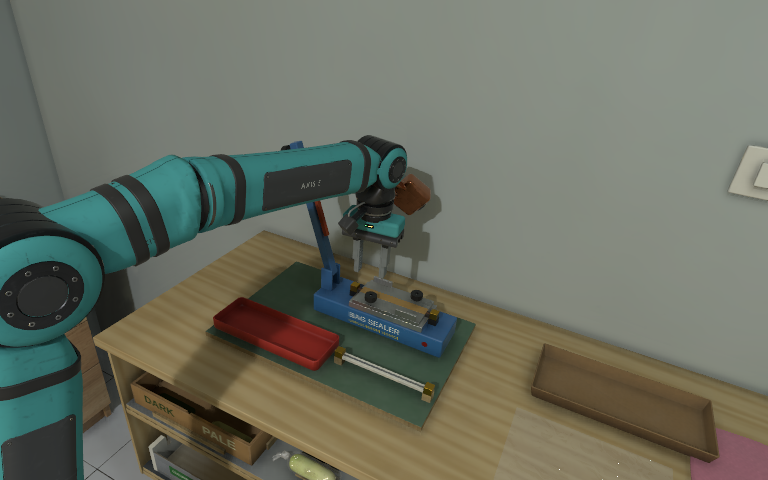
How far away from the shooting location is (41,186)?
1.72m

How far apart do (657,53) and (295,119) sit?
779 mm

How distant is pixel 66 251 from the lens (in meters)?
0.45

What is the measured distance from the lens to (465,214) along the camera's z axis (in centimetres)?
110.3

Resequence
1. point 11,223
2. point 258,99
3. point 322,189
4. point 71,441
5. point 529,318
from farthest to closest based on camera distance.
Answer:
1. point 258,99
2. point 529,318
3. point 322,189
4. point 71,441
5. point 11,223

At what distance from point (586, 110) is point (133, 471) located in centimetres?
171.4

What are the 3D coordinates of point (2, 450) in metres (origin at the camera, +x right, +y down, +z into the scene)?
(-0.383, 0.211, 0.489)

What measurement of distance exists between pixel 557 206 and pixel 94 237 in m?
0.83

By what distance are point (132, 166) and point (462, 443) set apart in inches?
52.11

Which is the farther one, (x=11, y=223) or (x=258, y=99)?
(x=258, y=99)

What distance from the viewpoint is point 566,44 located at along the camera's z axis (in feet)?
2.86

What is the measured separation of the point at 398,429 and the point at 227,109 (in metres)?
0.92

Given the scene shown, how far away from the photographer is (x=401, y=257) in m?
1.23

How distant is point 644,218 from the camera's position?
0.94 meters

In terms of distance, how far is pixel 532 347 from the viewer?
3.423ft

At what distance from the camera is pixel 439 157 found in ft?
3.52

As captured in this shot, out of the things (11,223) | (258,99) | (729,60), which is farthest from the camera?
(258,99)

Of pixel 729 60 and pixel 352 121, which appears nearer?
pixel 729 60

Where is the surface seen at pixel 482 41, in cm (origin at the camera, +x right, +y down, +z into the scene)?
(18.9, -38.0, 93.3)

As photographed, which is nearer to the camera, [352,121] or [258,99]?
[352,121]

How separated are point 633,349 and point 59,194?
6.317ft

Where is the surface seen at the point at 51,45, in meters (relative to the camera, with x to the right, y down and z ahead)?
(-1.014, -0.593, 1.485)

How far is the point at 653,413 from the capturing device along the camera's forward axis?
90.1 cm
